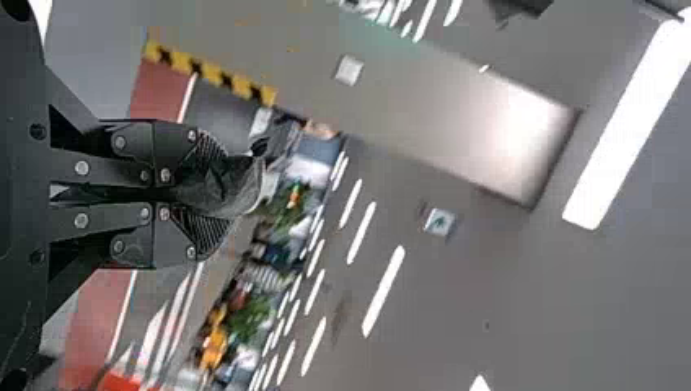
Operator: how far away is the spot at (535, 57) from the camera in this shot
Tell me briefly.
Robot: 2.99 meters.
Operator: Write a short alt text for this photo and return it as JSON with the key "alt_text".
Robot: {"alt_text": "Sideways view past a black robot gripper into a brightly lit indoor space with plants"}
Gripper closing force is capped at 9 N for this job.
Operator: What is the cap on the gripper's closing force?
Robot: 9 N
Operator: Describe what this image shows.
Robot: A tilted, blurry view of a large indoor space shows a black gripper closed on something greyish, with plants, bright ceiling lights and a yellow and black striped edge beyond it.
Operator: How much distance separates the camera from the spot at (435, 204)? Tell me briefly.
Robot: 3.79 meters, roughly.
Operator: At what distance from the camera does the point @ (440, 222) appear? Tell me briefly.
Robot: 3.44 meters, roughly.
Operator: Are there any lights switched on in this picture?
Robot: Yes, several are on.
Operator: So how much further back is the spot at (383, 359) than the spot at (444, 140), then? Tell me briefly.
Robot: Estimated 1.45 meters.
